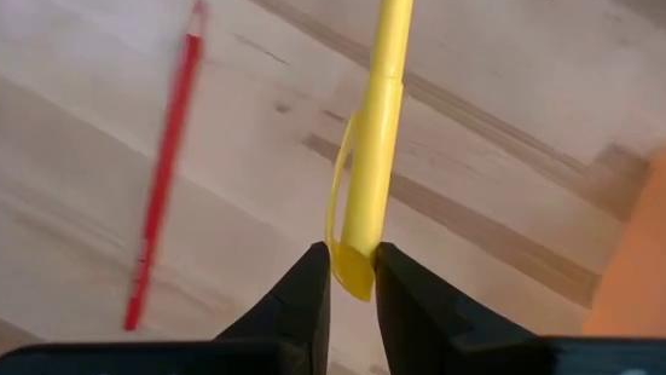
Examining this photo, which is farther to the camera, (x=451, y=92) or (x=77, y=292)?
(x=77, y=292)

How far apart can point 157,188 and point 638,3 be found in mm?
227

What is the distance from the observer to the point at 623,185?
18.0 centimetres

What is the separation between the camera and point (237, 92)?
18.1 centimetres

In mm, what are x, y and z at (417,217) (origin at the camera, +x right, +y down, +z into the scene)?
(41, 14, 190)

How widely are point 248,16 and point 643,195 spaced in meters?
0.195

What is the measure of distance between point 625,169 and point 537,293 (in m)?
0.069

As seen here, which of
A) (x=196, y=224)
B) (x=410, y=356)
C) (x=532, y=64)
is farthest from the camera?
(x=196, y=224)

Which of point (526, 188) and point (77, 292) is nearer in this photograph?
point (526, 188)

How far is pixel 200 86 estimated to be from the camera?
18.1 cm

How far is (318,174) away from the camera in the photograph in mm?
188

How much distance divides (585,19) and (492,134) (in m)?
0.058

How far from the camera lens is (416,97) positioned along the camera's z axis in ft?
0.580

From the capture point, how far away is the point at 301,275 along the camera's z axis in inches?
3.23

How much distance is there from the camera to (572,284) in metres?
0.194

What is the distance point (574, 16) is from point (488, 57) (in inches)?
1.44

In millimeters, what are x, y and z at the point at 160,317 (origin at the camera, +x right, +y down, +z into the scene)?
(-97, 73, 214)

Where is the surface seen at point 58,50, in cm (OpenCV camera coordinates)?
(-13.1, -6.5, 18.0)

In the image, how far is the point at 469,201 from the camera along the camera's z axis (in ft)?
0.613

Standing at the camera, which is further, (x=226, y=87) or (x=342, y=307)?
(x=342, y=307)

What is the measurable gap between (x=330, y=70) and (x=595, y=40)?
4.38 inches

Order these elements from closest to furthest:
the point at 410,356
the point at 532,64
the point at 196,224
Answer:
the point at 410,356
the point at 532,64
the point at 196,224

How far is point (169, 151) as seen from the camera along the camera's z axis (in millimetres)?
189
